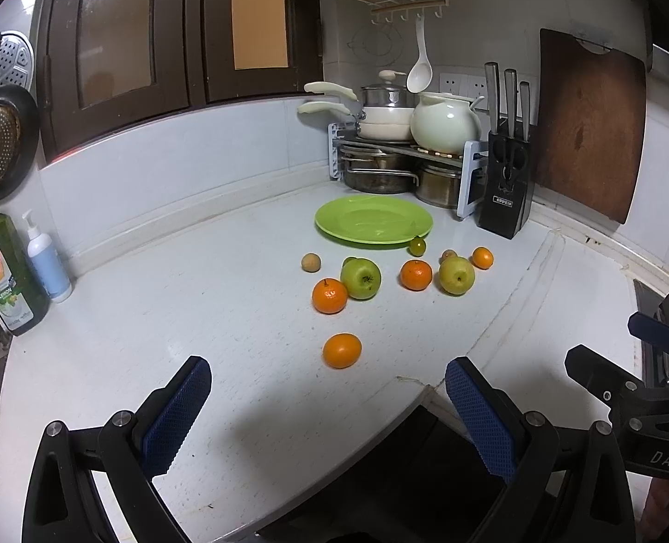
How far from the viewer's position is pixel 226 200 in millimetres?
617

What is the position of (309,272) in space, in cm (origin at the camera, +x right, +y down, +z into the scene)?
(-3.7, 0.2, 41.0)

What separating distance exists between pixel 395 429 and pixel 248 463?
13.4cm

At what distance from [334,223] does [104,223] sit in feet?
1.591

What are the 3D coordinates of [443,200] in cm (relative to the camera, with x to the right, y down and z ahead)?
(25.0, -16.4, 60.9)

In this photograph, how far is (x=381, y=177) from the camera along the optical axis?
66.3cm

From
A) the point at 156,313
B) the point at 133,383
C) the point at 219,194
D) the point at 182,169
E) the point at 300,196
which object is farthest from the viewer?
the point at 300,196

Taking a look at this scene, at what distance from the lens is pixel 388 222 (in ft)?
1.760

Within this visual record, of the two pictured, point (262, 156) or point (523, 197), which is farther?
point (262, 156)

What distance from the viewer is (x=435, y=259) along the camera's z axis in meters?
0.431

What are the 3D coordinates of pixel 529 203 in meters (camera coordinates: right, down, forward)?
(0.434, -0.153, 0.515)

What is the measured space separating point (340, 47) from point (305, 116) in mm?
248

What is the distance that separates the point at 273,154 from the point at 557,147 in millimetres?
686

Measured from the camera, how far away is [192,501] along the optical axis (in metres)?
0.149

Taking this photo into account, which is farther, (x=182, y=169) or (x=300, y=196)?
(x=300, y=196)

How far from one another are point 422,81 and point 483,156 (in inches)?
9.09

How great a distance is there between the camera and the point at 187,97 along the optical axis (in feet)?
1.674

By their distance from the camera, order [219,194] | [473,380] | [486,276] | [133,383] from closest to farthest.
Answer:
[473,380] → [133,383] → [486,276] → [219,194]

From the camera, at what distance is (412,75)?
560mm

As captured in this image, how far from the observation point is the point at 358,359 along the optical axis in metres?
0.269

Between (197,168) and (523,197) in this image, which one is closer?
(523,197)

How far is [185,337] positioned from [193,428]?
0.127m

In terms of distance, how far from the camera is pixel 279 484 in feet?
0.565
